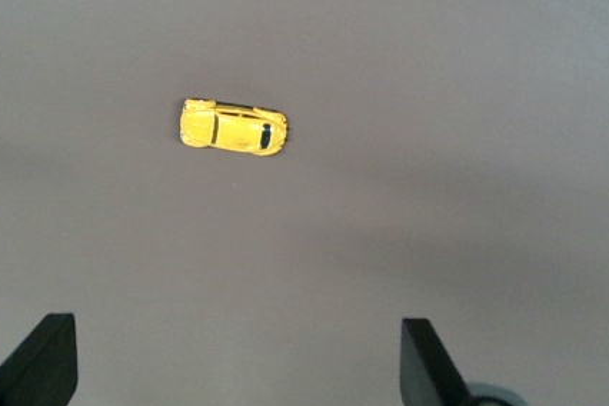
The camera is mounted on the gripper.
end-effector offset to the car at (235, 127) = 3 cm left; 2 cm up; 38 cm forward
